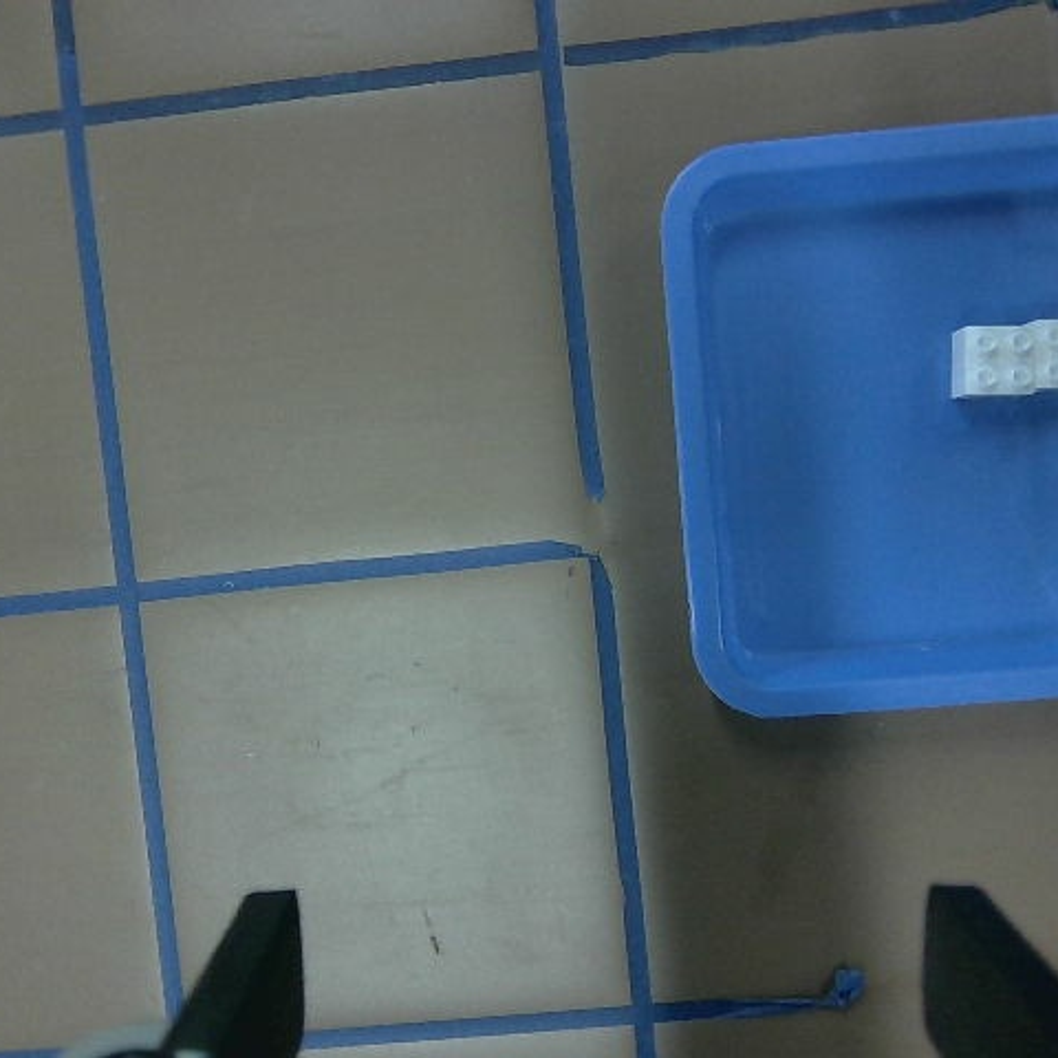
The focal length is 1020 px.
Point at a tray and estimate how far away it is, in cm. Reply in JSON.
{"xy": [884, 554], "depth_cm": 50.2}
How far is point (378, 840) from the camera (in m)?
0.52
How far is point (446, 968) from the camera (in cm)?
52.1
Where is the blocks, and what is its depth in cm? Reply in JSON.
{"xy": [1030, 362], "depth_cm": 47.5}
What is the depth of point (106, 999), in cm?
52.9
